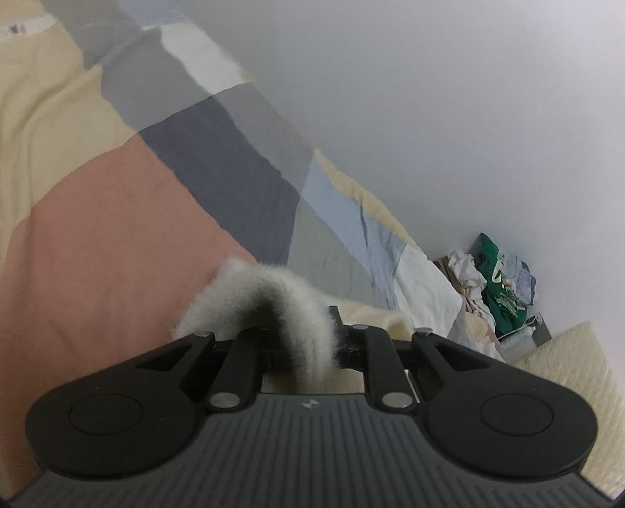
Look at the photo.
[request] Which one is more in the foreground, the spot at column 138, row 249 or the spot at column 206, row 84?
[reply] the spot at column 138, row 249
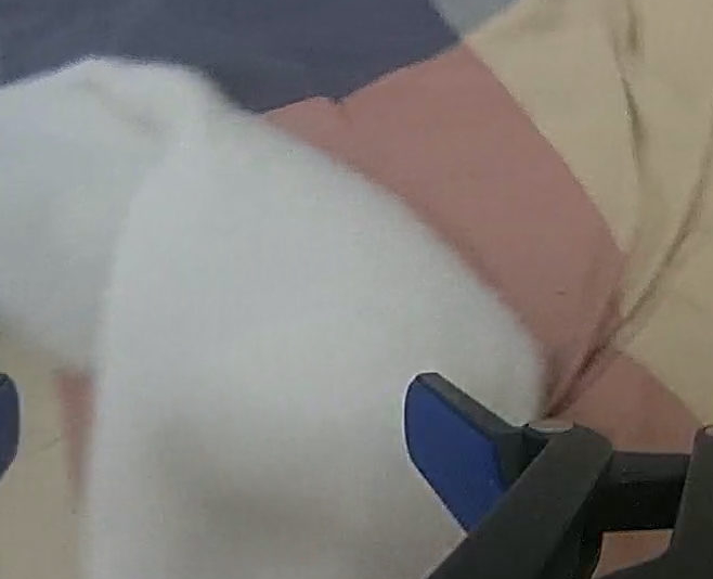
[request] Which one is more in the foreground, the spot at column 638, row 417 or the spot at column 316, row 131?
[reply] the spot at column 638, row 417
